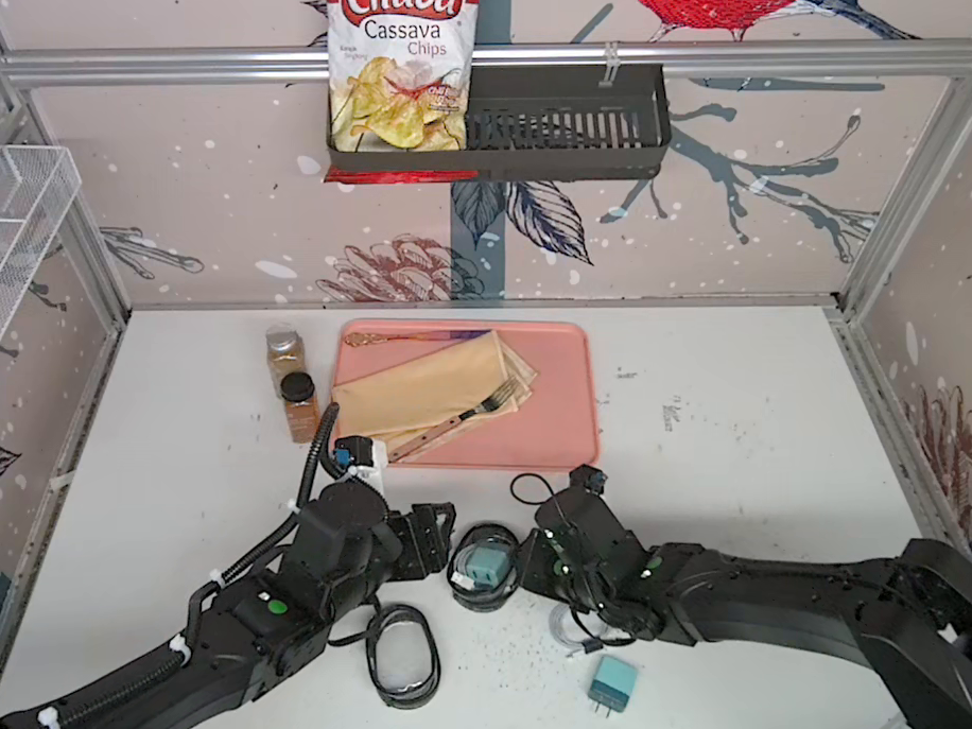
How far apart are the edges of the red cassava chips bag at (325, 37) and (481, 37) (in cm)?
17.5
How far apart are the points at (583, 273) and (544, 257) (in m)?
0.070
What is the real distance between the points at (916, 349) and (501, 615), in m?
0.720
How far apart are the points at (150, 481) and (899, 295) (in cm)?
112.7
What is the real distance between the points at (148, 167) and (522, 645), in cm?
81.2
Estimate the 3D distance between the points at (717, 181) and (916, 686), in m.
0.816
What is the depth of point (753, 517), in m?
0.994
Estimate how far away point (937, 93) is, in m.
0.996
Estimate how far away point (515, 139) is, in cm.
107.4
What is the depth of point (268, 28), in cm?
93.4
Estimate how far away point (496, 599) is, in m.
0.883
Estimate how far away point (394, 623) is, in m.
0.892
